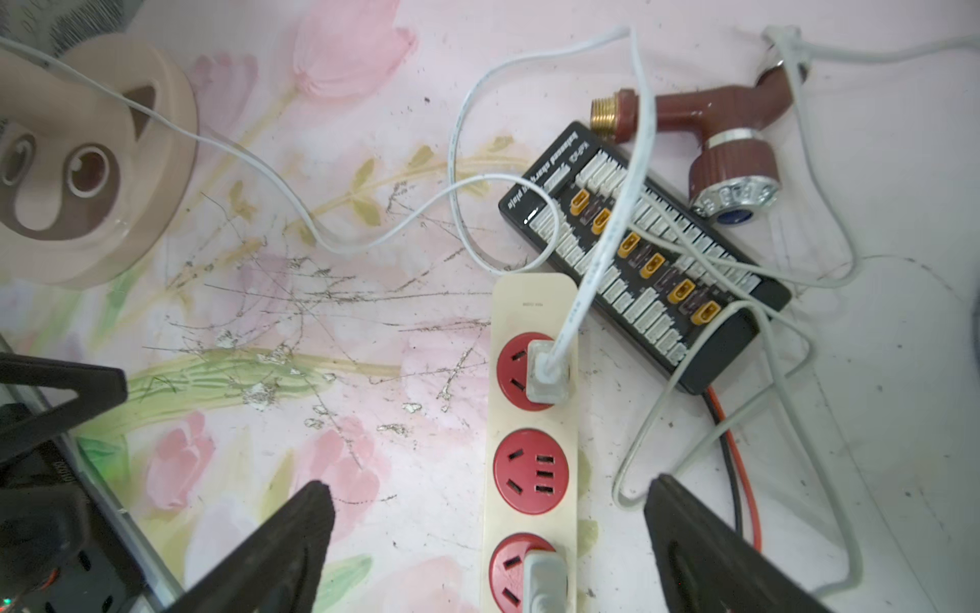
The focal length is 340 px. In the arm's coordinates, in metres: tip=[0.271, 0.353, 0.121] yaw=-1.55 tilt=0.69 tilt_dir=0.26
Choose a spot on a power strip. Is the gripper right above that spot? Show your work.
Power strip: at (532, 435)
Going straight down, the gripper lands at: (517, 443)
Offset right in the image ≈ 0.007 m
Offset up in the image ≈ 0.004 m
Image right, in the arm's axes = (cos(yaw), sin(yaw)) = (cos(-1.55), sin(-1.55)) = (0.021, -1.000)
Image up, in the arm's axes = (-sin(yaw), cos(yaw)) = (1.000, 0.021)
Move = offset right * image right + offset up * image up = 0.007 * (0.021, -1.000) + 0.004 * (1.000, 0.021) = (0.004, -0.007) m
New position = tip + move = (0.271, 0.353) + (0.004, -0.007) = (0.275, 0.346) m
Distance to move = sqrt(0.004^2 + (-0.007)^2) = 0.008 m
Lined up (within 0.02 m)? 0.008 < 0.02, so yes
